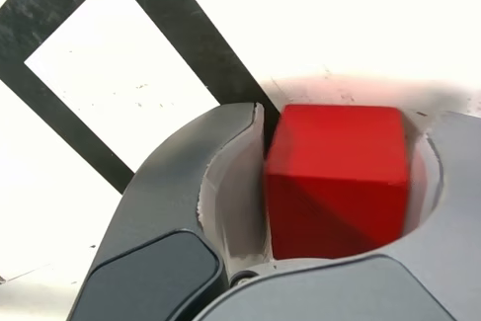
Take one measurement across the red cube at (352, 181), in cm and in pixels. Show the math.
Real size ≈ 3.8 cm
Edges: (266, 181), (409, 181)
Size in pixels = 409 - 266 = 143 px
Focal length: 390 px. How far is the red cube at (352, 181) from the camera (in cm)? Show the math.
Distance = focal length * real size / size in pixels = 390 * 3.8 / 143 = 10.4 cm
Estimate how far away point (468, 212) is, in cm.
6.9
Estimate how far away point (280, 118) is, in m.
0.131
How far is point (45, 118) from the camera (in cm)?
17.1
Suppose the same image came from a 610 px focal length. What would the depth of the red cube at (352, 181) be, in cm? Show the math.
Distance = focal length * real size / size in pixels = 610 * 3.8 / 143 = 16.2 cm
